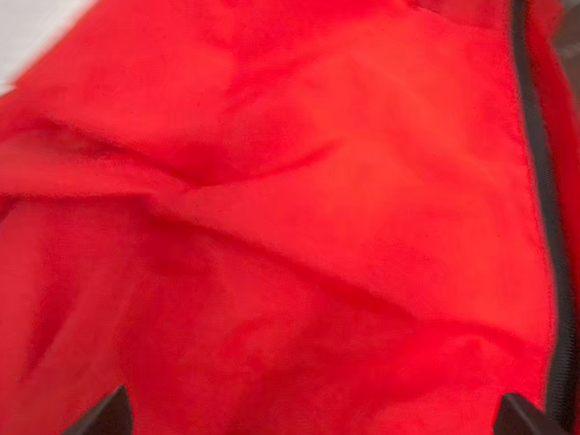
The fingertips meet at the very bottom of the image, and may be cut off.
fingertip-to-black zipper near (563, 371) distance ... 6.3 in
